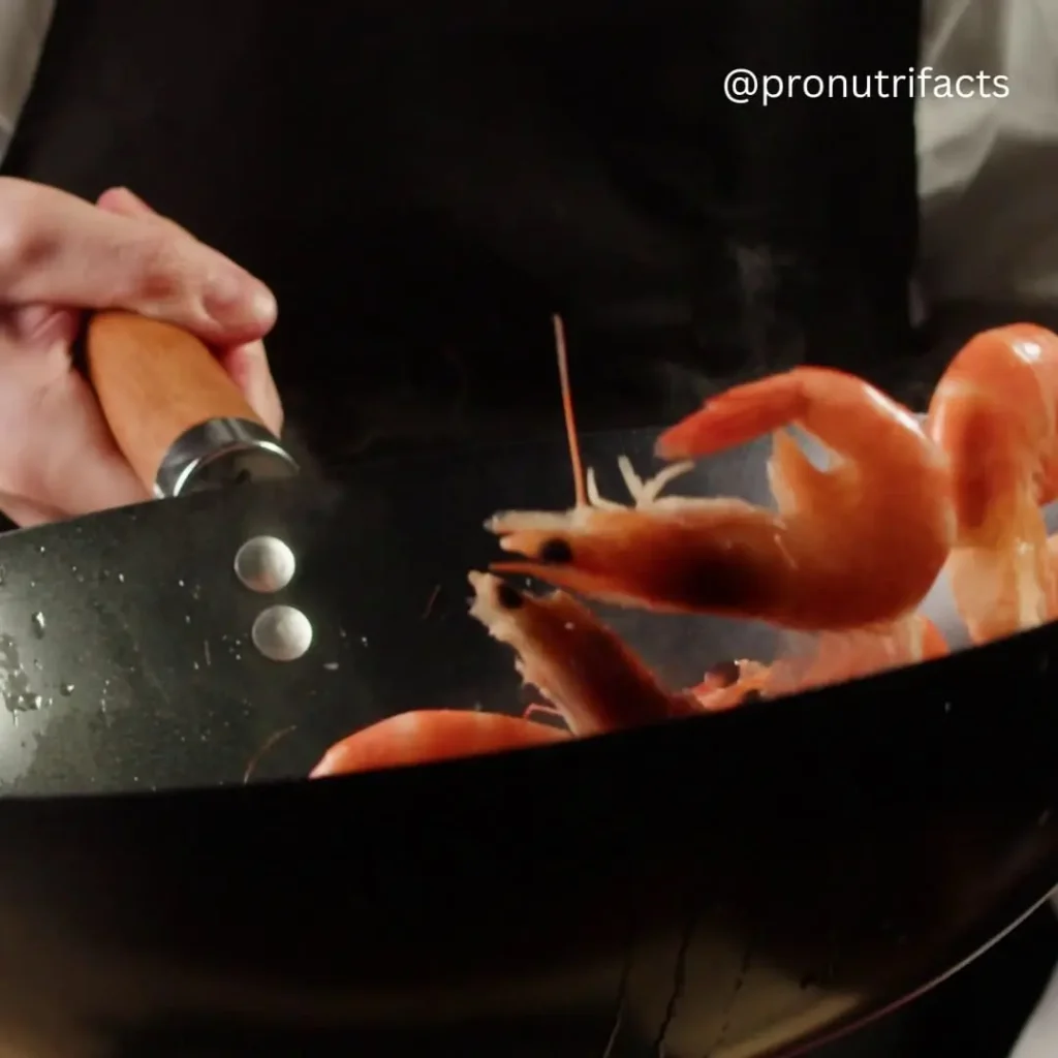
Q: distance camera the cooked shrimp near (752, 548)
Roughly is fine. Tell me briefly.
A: Looking through the camera, the cooked shrimp near (752, 548) is about 34 cm away.
